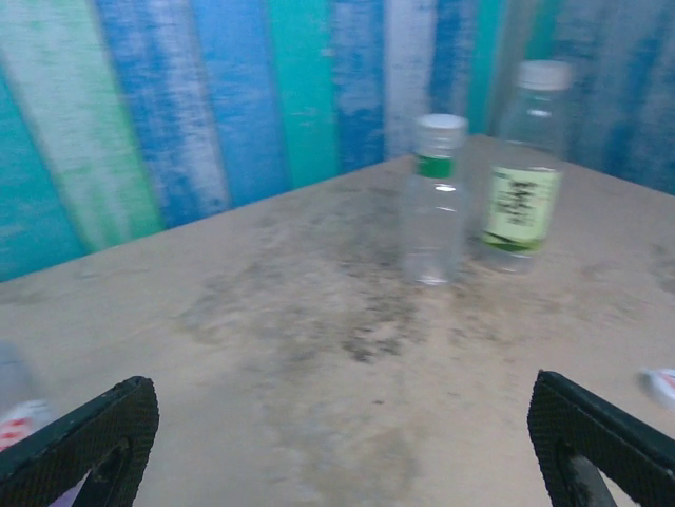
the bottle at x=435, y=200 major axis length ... 17 cm.
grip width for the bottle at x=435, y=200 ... 6 cm.
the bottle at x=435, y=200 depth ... 37 cm.
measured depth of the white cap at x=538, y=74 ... 34 cm.
